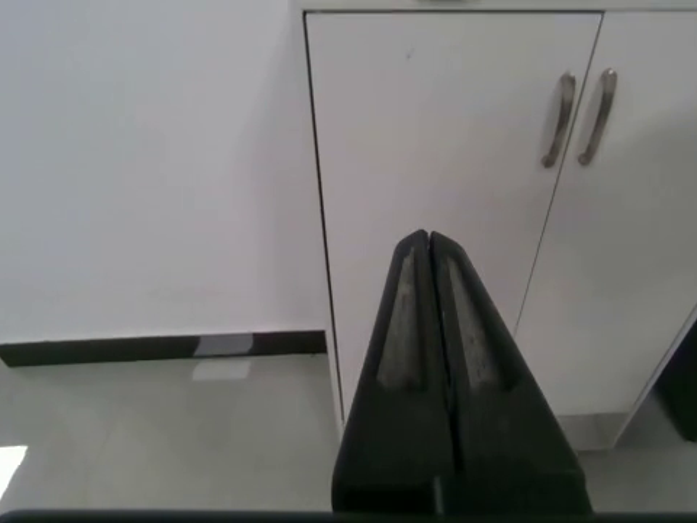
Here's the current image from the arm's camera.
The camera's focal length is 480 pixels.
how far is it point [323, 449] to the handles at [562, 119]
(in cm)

~54.0 cm.

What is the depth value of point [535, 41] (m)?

~0.288 m.

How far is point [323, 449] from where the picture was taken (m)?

~0.671 m.

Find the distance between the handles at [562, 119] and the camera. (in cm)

~31.5 cm.

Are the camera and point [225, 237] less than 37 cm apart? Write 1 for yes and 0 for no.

0

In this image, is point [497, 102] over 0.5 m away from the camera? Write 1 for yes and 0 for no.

0

